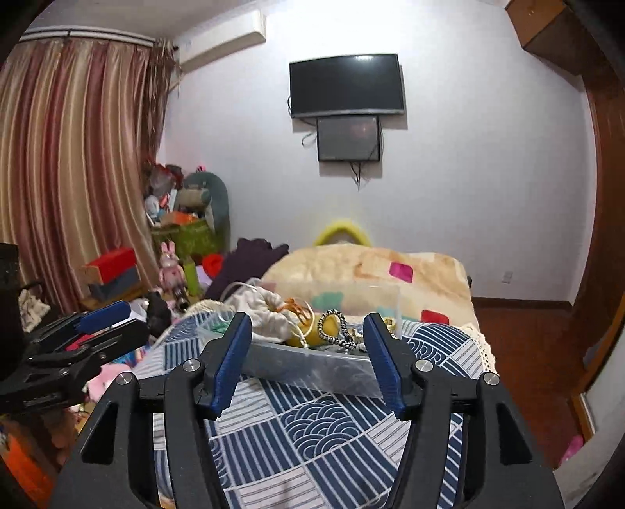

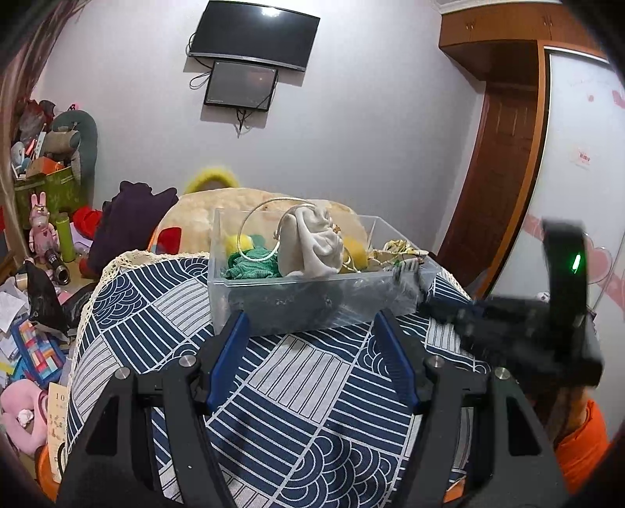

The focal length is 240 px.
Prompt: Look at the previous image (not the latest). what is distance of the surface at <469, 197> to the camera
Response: 126cm.

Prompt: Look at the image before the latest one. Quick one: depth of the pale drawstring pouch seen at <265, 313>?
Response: 26cm.

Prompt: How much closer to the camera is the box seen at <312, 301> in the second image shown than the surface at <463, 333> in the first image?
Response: 9cm.

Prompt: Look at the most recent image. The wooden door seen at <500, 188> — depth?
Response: 156cm.

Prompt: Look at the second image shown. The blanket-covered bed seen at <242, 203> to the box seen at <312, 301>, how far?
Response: 60cm.

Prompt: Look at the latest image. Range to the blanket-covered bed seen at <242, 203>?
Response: 74cm.

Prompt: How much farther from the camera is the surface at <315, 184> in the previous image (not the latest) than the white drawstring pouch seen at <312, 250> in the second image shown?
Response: 139cm.

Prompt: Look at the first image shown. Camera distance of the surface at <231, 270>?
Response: 89cm.

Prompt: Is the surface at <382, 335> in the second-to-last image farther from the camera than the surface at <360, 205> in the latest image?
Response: Nope.

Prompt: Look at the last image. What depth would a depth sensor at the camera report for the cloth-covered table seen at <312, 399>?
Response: 18cm.

